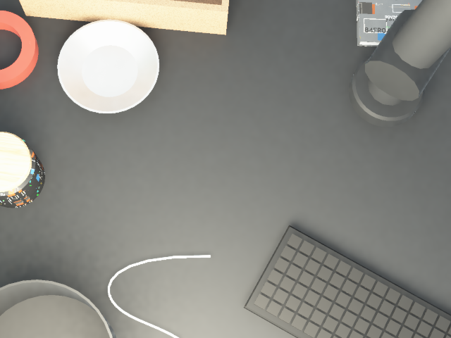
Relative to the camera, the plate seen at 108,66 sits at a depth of 117.6 centimetres.
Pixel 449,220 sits 113.8 centimetres from the camera.
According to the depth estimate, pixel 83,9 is 116.0 centimetres from the camera.
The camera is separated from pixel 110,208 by 112.4 centimetres.
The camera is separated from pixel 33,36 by 116.2 centimetres.
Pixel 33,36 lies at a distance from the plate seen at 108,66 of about 11.5 centimetres.
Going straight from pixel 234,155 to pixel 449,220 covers 32.0 centimetres.
